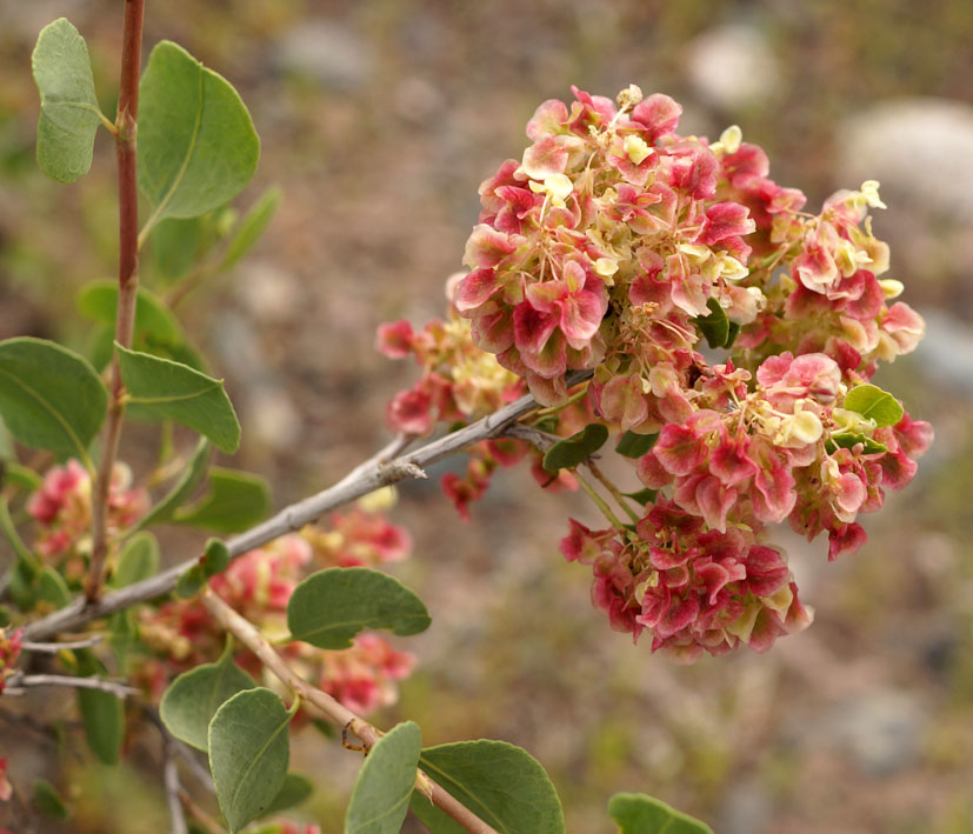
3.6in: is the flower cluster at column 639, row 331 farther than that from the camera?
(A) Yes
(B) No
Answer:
A
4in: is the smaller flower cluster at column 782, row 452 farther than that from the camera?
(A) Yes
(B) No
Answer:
A
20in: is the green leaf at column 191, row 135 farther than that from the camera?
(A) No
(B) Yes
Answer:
A
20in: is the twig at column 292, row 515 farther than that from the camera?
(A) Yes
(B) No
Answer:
B
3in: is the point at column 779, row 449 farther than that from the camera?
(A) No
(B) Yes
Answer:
B
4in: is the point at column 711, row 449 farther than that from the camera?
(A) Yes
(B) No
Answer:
A
